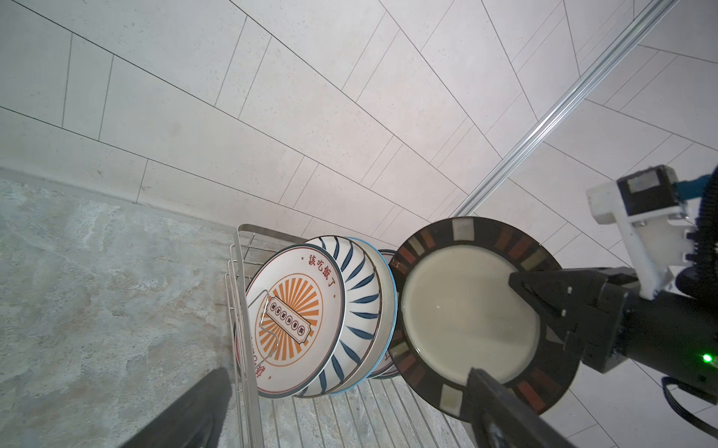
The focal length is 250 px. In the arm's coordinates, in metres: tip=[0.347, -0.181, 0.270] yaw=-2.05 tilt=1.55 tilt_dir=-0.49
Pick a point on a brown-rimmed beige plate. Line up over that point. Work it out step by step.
Brown-rimmed beige plate: at (466, 322)
Going straight down, the gripper lands: below the image
Offset right in the image ≈ 0.210 m
Offset up in the image ≈ 0.173 m
Image right, in the arm's axes = (cos(yaw), sin(yaw)) = (cos(-2.05), sin(-2.05)) = (-0.461, -0.887)
Image up, in the arm's axes = (-sin(yaw), cos(yaw)) = (0.887, -0.461)
Move = offset right × image right + offset up × image up = 0.210 × (-0.461, -0.887) + 0.173 × (0.887, -0.461) = (0.057, -0.266) m
New position = tip + move = (0.347, -0.181) + (0.057, -0.266) = (0.404, -0.447) m
Length of the move = √(0.057² + (-0.266)²) = 0.272 m
Lined up before the move (within 0.02 m)? 0.272 ≥ 0.02, so no
